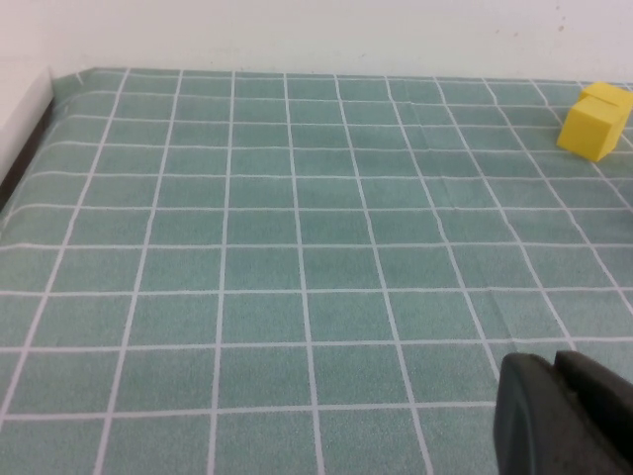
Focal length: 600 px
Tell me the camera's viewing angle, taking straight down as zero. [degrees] 51
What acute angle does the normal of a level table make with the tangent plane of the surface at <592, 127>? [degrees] 0
